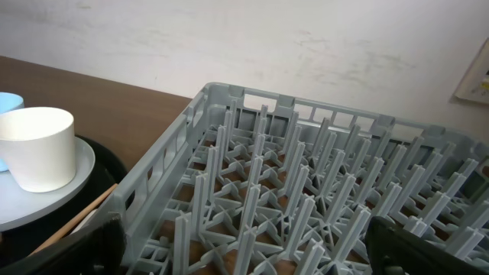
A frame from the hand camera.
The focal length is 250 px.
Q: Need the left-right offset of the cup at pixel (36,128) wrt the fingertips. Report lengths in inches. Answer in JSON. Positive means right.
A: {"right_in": -10.0}
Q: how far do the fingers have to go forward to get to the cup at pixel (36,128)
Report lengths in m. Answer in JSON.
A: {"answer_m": 0.203}
